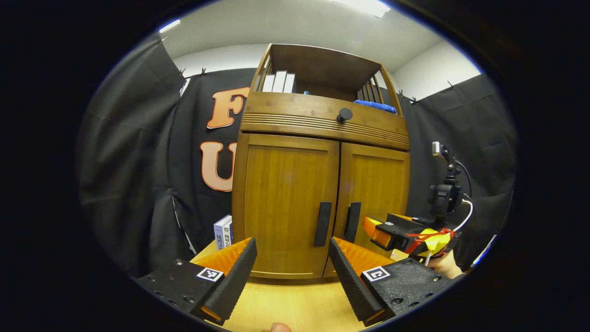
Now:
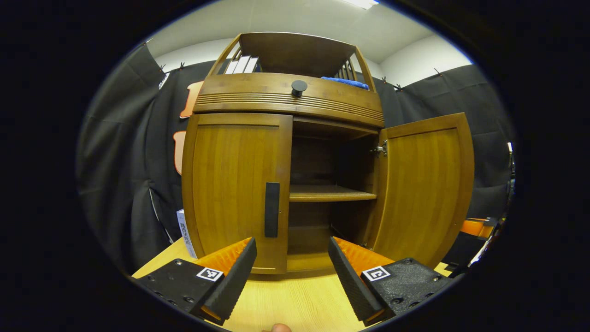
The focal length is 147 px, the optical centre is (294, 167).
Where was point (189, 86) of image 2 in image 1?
[214, 95]
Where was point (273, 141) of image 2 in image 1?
[322, 165]
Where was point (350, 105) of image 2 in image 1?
[384, 131]
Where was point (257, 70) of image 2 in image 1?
[295, 88]
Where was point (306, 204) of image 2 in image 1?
hidden
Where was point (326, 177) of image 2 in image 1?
hidden
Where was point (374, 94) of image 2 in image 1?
[401, 118]
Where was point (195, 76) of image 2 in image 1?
[219, 84]
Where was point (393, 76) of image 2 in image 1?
[407, 87]
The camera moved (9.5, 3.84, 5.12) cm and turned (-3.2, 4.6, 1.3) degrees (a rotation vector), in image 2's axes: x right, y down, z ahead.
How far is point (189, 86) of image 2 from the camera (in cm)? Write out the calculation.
Match in image 1: (214, 95)
Lens distortion: too large to triangulate
Estimated depth ≈ 66.4 cm
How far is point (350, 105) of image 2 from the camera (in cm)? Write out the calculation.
Match in image 1: (384, 131)
Lens distortion: too large to triangulate
Estimated depth ≈ 36.7 cm
